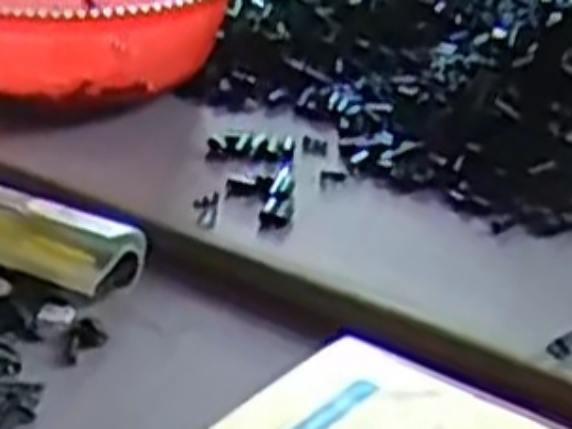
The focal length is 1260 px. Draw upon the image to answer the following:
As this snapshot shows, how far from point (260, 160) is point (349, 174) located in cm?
6.0

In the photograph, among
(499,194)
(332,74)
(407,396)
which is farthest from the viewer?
(332,74)

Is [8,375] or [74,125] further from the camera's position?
[74,125]

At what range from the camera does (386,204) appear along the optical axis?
0.767 meters

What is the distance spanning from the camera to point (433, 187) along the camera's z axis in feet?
2.590

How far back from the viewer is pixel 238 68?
95.1 cm

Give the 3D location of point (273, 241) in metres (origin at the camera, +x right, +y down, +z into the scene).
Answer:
(-0.007, 0.016, 0.720)

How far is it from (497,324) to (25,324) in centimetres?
24.9

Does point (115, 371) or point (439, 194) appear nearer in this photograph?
point (115, 371)

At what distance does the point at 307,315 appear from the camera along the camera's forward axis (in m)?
0.677

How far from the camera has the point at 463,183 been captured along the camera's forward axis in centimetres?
78.2

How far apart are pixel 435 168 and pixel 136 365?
25.1cm

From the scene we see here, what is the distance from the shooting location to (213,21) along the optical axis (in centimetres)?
91.1

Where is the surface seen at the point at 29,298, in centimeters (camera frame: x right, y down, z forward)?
(-14.2, 4.6, 69.5)

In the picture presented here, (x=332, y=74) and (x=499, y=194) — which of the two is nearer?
(x=499, y=194)

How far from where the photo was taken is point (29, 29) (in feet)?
2.878

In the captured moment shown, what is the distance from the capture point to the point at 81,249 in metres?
0.725

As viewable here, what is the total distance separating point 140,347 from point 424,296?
152 millimetres

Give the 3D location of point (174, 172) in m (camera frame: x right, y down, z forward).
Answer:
(-0.072, -0.027, 0.813)

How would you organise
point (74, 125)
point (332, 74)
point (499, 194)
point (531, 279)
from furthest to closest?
point (332, 74) → point (74, 125) → point (499, 194) → point (531, 279)

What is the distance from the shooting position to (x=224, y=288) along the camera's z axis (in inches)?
27.31

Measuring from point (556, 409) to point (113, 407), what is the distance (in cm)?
21.3

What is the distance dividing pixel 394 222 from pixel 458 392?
6.34 inches
